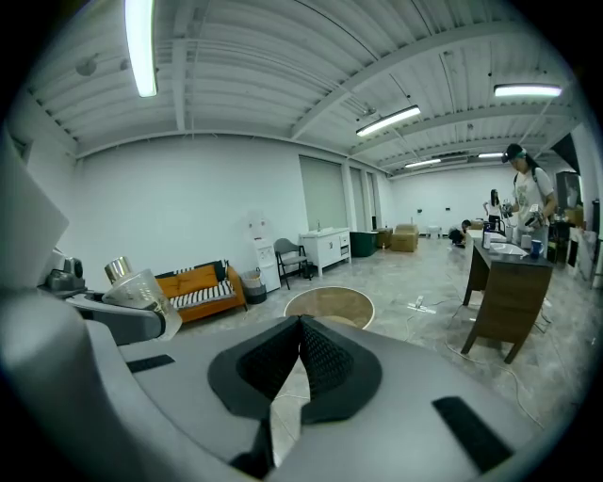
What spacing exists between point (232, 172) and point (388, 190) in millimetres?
5883

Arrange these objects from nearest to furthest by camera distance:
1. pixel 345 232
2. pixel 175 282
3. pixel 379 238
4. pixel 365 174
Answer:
pixel 175 282
pixel 345 232
pixel 379 238
pixel 365 174

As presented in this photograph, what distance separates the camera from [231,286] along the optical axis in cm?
159.4

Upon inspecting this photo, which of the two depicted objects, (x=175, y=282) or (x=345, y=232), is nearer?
(x=175, y=282)

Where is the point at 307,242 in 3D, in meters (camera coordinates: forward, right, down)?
(2.684, 0.103, 0.009)

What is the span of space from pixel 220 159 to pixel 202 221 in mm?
1030

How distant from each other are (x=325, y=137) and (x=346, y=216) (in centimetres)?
214.5

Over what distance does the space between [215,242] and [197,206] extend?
1.949 feet

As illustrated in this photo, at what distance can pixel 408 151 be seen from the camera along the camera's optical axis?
3.387 m

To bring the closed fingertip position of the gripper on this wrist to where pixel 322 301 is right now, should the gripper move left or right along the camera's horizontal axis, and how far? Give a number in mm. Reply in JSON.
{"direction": "right", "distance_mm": 182}

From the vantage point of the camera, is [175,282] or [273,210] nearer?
[175,282]

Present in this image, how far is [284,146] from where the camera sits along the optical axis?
8.241ft

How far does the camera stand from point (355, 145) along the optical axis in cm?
322.7

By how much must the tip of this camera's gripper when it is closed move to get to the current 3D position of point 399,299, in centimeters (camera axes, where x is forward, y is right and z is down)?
(136.7, 119.1, 65.6)

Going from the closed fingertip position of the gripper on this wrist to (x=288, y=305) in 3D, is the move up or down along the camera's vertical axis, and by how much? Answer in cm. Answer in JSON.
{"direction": "down", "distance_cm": 41.5}

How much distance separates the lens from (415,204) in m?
4.675

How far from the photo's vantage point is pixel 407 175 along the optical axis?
177.75 inches

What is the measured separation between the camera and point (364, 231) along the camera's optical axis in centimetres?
464.3

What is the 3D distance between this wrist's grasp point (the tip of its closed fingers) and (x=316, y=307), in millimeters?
1156

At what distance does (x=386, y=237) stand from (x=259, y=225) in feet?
11.597

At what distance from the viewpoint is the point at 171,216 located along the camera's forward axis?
1567mm

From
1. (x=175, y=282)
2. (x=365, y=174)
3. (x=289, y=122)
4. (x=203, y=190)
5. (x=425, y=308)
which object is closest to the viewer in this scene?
(x=425, y=308)

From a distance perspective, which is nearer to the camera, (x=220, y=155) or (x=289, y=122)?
(x=220, y=155)

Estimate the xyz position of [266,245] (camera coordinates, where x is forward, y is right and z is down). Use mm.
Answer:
(2127, -549, 50)

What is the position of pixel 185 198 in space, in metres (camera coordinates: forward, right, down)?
(1.654, -1.677, -0.629)

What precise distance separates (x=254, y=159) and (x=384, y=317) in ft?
9.660

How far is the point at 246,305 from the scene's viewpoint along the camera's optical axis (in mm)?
1749
